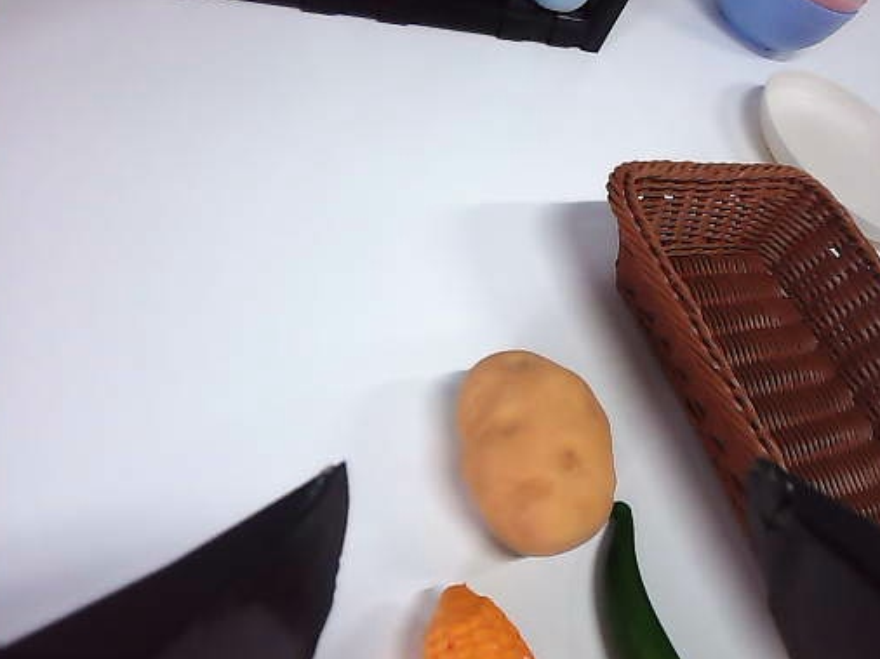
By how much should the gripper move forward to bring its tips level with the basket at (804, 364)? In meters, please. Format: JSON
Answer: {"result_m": 0.335}
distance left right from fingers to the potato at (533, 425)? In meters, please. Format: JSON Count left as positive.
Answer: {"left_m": 0.006}
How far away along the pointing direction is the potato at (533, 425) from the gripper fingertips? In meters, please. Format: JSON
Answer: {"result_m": 0.167}
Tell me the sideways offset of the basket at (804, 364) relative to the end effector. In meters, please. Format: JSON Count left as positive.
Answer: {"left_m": -0.158}
